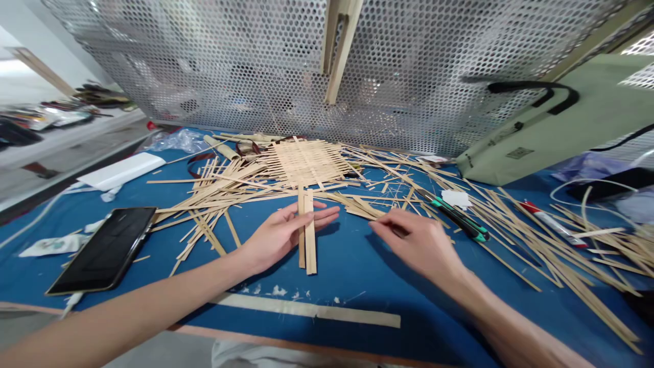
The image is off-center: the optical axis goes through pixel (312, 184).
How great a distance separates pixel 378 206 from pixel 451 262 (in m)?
0.192

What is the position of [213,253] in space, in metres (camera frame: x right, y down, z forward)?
(-0.169, 0.157, 0.276)

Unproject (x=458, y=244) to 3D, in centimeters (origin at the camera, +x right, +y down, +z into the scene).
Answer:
(29.2, 15.8, 32.1)

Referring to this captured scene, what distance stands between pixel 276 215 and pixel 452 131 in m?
0.594

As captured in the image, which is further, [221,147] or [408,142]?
[408,142]

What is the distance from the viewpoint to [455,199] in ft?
1.312

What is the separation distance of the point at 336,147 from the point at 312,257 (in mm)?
379

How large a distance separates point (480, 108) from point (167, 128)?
968 mm

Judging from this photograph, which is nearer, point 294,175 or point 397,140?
point 294,175

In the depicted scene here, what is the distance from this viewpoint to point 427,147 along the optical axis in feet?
1.763

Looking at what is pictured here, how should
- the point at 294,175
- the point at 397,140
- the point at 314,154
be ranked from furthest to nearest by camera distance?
1. the point at 397,140
2. the point at 314,154
3. the point at 294,175

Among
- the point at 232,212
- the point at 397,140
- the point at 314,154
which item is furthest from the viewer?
the point at 397,140

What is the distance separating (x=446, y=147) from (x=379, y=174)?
11.13 inches

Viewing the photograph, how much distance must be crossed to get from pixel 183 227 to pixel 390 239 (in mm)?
367

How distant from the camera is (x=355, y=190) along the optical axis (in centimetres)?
40.8

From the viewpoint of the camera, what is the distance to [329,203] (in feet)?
1.202

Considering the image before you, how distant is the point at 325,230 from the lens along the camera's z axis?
1.045 ft

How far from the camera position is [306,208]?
0.872 ft

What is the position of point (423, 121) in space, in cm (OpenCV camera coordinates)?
(31.9, -24.2, 46.2)

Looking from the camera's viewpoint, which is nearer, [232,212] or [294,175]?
[232,212]

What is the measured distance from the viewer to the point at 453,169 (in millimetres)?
517

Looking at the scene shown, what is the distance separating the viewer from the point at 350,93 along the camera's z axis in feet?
1.357

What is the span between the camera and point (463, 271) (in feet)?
0.645
